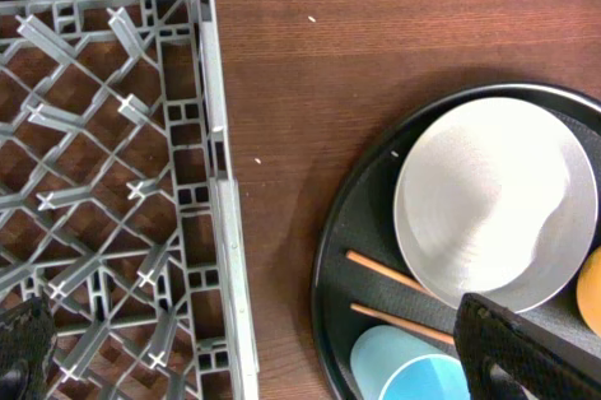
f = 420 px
Q1. If the camera pans right, will the thin wooden chopstick seen at <403, 322> drift toward the middle of the frame?
A1. yes

Q2. Would pulling the thin wooden chopstick seen at <403, 322> to the left bring it closer to the centre of the photo?
A2. yes

Q3. Suppose someone nudged the blue cup seen at <386, 357> farther from the gripper. In the camera's view, would it shift left or right?
A3. right

